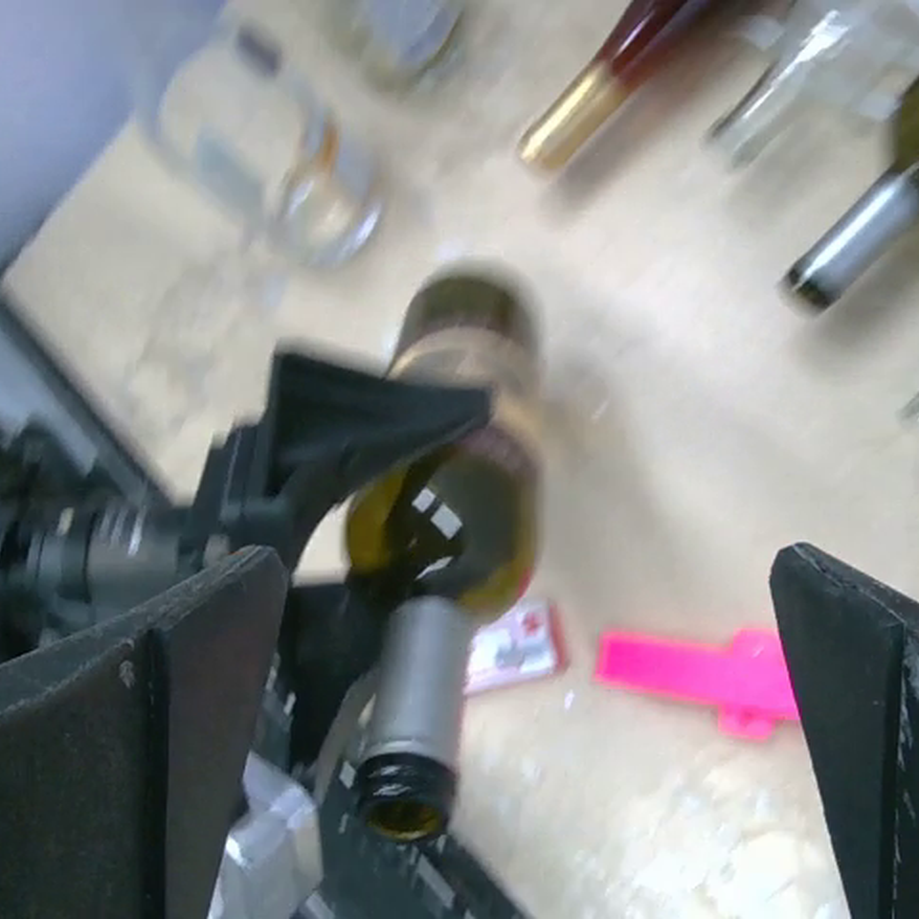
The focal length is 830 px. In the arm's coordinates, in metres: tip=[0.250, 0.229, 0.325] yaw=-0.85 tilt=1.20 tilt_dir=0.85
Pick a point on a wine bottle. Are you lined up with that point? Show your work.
Wine bottle: at (443, 517)
Going straight down, the gripper lands at: (714, 659)
Error right in the image ≈ -0.076 m
Error up in the image ≈ 0.043 m
Image right, in the arm's axes = (cos(yaw), sin(yaw)) = (cos(-0.85), sin(-0.85)) = (0.660, -0.751)
Image up, in the arm's axes = (-sin(yaw), cos(yaw)) = (0.751, 0.660)
Move = error right × image right + error up × image up = -0.076 × (0.660, -0.751) + 0.043 × (0.751, 0.660) = (-0.018, 0.085) m
Target = tip + move = (0.250, 0.229) + (-0.018, 0.085) = (0.232, 0.314) m
Distance to move = √((-0.018)² + 0.085²) = 0.087 m
Lined up (within 0.02 m)? 0.087 ≥ 0.02, so no
